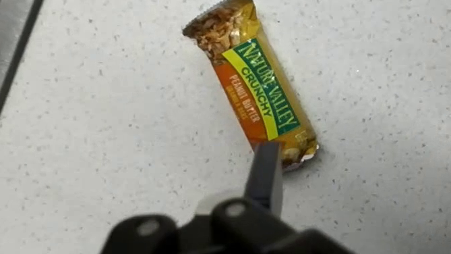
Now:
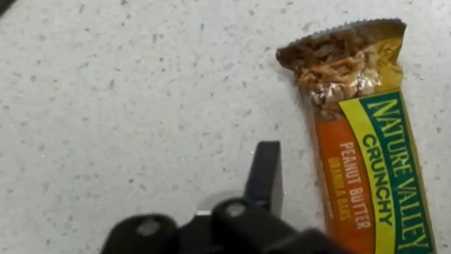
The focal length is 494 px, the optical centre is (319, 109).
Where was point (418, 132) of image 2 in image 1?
[284, 55]
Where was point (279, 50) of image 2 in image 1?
[184, 28]
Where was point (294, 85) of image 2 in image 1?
[199, 47]
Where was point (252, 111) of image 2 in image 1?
[185, 68]
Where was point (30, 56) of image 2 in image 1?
[51, 67]
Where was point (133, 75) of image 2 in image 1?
[110, 63]
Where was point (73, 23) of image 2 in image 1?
[67, 41]
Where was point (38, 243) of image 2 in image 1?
[92, 171]
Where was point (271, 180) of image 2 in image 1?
on the gripper
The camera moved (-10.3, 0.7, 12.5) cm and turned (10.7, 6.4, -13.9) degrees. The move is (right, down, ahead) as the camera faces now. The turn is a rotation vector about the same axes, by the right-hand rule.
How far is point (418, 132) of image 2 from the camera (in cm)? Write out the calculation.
Same point in image 1: (284, 55)
Lens distortion: small
With the camera's turn undone = (284, 55) rotated by (-10.7, -6.4, 13.9) degrees = (232, 133)
Shift in x = 232 − 418 = -186 px
Pixels from centre = 232 − 319 = -87 px
Depth = (focal length × move right − pixels from centre × move ahead) / shift = (494 × (-10.3) − (-87) × 12.5) / (-186) = (-5088.2 − (-1087.5)) / (-186) = -4000.7 / (-186) = 21.5 cm
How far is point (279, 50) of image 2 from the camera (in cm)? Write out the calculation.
Same point in image 1: (184, 28)
Lens distortion: small
With the camera's turn undone = (184, 28) rotated by (-10.7, -6.4, 13.9) degrees = (139, 82)
Shift in x = 139 − 279 = -140 px
Pixels from centre = 139 − 319 = -180 px
Depth = (focal length × move right − pixels from centre × move ahead) / shift = (494 × (-10.3) − (-180) × 12.5) / (-140) = (-5088.2 − (-2250)) / (-140) = -2838.2 / (-140) = 20.3 cm
